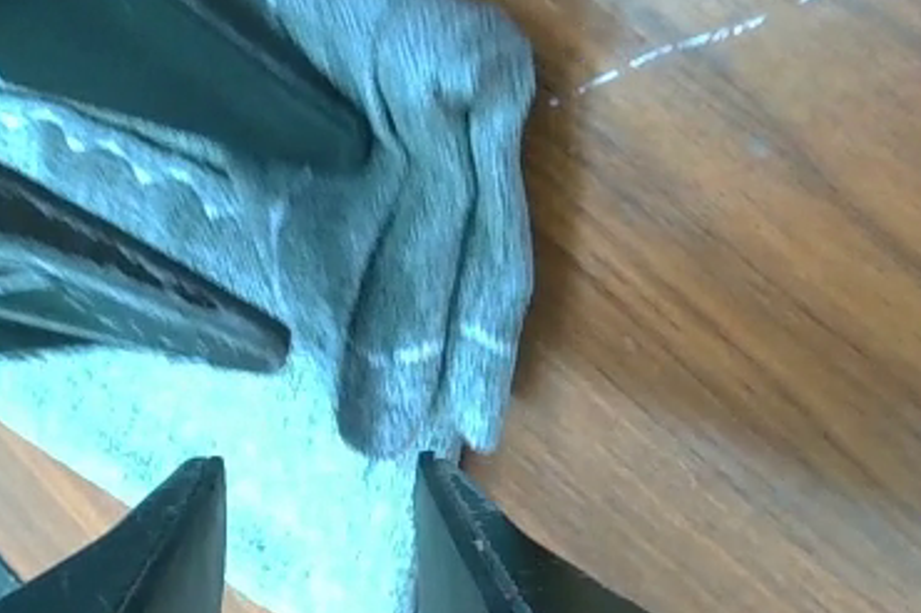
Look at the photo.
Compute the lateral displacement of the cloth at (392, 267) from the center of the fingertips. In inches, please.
Right: 0.5 inches.
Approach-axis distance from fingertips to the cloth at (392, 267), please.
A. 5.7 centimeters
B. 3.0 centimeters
B.
